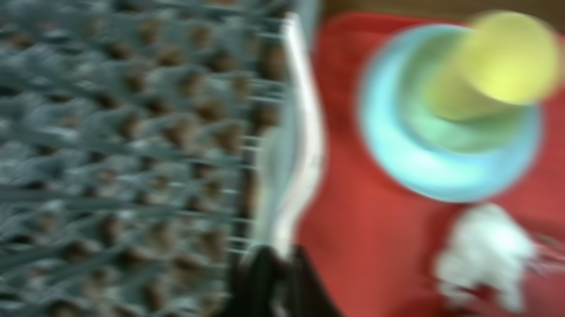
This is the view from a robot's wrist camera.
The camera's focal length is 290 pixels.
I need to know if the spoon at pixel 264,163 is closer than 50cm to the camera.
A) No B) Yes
B
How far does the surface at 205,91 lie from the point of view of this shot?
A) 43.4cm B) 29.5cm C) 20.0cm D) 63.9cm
B
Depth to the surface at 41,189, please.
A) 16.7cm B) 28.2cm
B
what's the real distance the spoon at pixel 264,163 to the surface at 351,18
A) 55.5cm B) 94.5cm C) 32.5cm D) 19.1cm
D
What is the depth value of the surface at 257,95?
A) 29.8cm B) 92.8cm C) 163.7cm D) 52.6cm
A
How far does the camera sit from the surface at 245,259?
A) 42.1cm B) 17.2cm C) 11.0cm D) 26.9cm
D
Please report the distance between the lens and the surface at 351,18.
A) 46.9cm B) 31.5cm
B
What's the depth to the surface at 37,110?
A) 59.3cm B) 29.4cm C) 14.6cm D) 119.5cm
B
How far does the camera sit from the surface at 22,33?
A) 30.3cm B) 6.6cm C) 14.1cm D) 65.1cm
A
